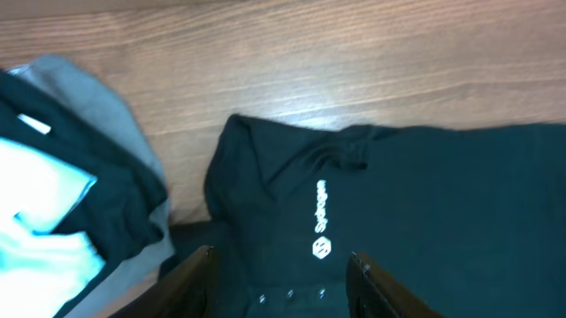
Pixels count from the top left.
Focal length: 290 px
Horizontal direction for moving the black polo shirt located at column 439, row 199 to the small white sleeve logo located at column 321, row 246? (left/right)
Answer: Left
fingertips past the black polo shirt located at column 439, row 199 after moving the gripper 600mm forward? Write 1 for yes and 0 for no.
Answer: 1
